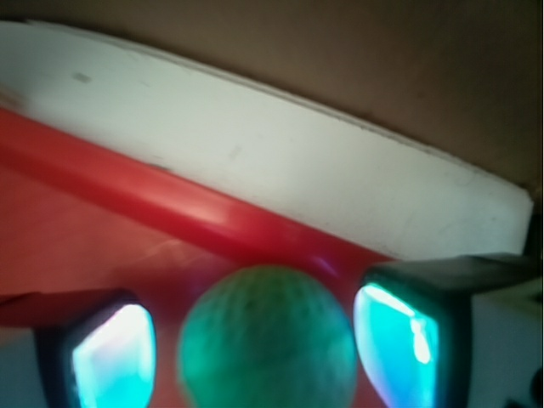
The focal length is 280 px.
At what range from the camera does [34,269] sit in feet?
0.34

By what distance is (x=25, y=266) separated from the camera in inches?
4.02

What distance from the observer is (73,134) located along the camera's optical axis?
10.4cm

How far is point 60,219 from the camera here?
0.341 ft

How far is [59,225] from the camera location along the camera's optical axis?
0.340 ft

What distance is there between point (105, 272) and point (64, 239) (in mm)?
21

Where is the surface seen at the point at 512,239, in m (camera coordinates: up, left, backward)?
(-0.012, -0.097, -0.098)

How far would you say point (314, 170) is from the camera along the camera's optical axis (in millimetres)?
102

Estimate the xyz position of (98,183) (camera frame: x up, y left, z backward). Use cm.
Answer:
(0.9, 5.9, -10.2)

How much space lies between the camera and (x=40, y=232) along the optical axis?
0.339 ft

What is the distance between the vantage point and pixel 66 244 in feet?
0.34

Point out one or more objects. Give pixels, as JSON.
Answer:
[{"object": "ball", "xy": [268, 340]}]

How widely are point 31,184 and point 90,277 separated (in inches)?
1.76
